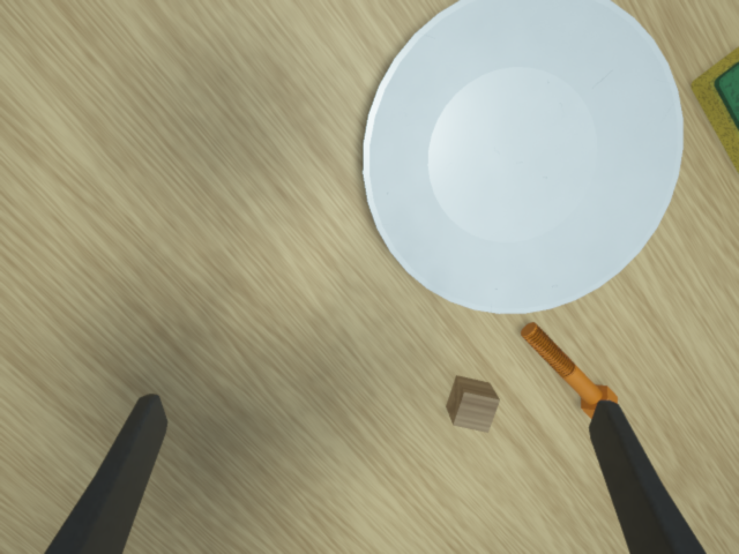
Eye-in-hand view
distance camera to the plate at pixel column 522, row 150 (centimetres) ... 30
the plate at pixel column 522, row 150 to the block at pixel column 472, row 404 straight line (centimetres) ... 15
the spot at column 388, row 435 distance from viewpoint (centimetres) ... 35
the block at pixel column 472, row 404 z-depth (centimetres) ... 32
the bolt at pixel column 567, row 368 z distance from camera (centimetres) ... 33
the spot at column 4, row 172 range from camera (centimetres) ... 29
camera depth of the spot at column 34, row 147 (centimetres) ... 29
